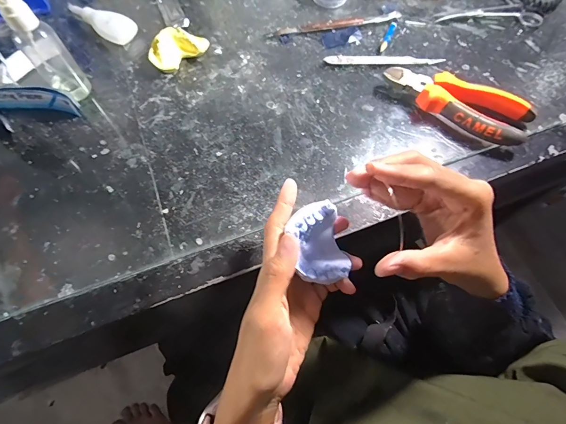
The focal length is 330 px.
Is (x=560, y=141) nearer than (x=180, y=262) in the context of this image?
No

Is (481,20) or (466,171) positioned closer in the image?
(466,171)

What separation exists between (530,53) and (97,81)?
0.504 metres

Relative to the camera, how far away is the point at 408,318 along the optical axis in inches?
15.94

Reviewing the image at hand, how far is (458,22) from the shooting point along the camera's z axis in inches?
15.98

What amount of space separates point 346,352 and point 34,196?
345 millimetres

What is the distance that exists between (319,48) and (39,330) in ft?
1.285

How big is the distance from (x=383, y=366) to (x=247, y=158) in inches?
9.46

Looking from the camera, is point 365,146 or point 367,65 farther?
point 367,65

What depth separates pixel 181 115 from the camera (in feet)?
1.149

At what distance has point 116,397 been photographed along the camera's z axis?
2.983 feet

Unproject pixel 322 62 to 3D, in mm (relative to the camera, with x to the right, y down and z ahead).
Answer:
(46, -174, 380)

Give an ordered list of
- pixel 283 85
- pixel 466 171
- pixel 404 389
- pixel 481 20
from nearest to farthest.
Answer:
1. pixel 404 389
2. pixel 466 171
3. pixel 283 85
4. pixel 481 20

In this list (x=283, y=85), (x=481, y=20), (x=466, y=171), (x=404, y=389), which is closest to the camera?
(x=404, y=389)

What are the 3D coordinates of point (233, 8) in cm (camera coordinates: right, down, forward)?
(-6.2, -25.9, 41.9)

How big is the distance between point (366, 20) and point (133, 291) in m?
0.399

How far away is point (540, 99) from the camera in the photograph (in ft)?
1.175

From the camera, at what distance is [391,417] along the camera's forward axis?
252mm

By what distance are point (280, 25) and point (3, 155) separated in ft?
1.086

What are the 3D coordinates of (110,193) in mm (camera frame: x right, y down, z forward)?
(-162, -18, 314)

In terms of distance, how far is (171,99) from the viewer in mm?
358

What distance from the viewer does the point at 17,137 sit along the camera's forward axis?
336 millimetres

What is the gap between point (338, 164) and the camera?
32.7 centimetres
